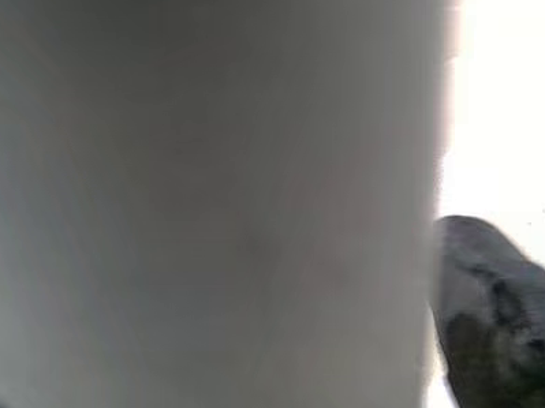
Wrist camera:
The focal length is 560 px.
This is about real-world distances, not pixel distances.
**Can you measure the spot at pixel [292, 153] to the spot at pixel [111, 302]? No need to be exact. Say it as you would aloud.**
twenty-two millimetres

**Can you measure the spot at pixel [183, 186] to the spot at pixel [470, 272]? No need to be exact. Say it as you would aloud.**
forty-two millimetres

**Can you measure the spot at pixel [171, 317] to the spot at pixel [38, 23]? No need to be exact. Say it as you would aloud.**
twenty-eight millimetres

